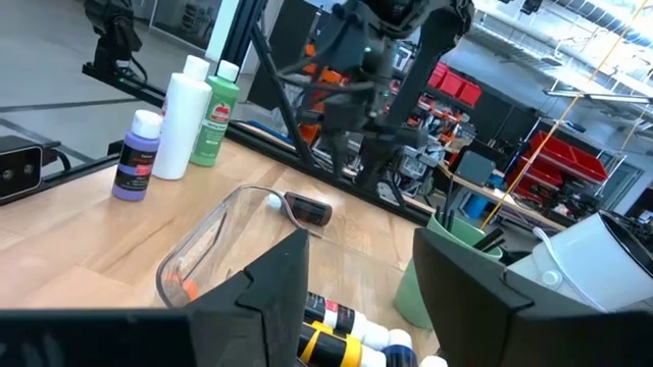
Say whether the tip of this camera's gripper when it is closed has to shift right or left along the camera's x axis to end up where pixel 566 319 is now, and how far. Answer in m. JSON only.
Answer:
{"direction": "right", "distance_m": 0.023}

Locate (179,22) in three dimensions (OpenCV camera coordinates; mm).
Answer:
(-2033, -2217, 4478)

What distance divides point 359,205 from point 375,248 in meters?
0.151

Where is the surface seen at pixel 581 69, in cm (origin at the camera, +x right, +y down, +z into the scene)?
(279.0, -128.4, 363.4)

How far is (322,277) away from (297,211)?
0.410 ft

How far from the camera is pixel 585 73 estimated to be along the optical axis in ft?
11.908

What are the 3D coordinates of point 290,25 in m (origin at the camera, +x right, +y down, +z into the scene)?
(-0.400, -1.673, 3.457)

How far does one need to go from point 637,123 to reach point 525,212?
2.802 metres

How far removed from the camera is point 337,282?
15.57 inches

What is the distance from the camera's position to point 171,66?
3.518 metres

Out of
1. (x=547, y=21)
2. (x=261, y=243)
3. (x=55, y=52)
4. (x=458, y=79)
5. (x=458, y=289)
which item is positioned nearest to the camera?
(x=458, y=289)

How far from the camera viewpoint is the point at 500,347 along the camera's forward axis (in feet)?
0.203

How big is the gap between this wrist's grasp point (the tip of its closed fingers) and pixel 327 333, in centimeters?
13.8

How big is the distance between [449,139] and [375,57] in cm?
189.3

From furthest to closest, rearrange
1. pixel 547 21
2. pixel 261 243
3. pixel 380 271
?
pixel 547 21
pixel 380 271
pixel 261 243

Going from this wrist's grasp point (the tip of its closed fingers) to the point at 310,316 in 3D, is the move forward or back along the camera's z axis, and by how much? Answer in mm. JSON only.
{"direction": "forward", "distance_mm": 123}

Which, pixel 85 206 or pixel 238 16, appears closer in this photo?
pixel 85 206

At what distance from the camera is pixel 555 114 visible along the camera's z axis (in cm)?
379.4

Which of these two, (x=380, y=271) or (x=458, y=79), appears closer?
(x=380, y=271)

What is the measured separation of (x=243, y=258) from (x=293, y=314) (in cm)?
29.6

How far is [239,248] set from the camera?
37.7 centimetres

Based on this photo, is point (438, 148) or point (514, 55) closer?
point (438, 148)

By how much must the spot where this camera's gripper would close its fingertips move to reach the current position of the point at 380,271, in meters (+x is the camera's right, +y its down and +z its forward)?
(0.061, 0.101, 0.354)

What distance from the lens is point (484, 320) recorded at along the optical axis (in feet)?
0.219

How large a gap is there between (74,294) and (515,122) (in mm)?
4063

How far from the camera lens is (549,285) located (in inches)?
15.82

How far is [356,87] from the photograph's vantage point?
1.290 ft
